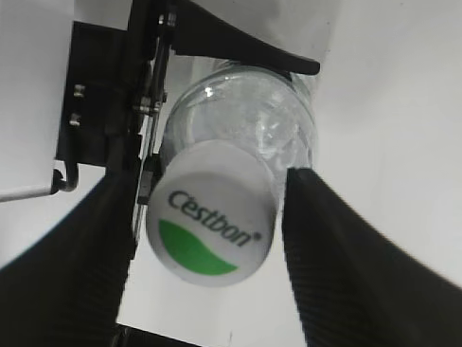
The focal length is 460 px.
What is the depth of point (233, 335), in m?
0.337
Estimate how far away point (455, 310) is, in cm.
6.4
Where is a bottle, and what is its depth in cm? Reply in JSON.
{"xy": [227, 228], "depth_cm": 10.9}
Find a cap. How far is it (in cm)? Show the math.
Location: (213, 204)
Edge pixels: (180, 277), (248, 154)
Size in pixels = √((248 − 180)² + (277 − 154)²) = 141 px
Real size ≈ 3.4 cm
Depth = focal length × real size / size in pixels = 460 × 3.4 / 141 = 11.1 cm
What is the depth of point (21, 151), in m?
0.142
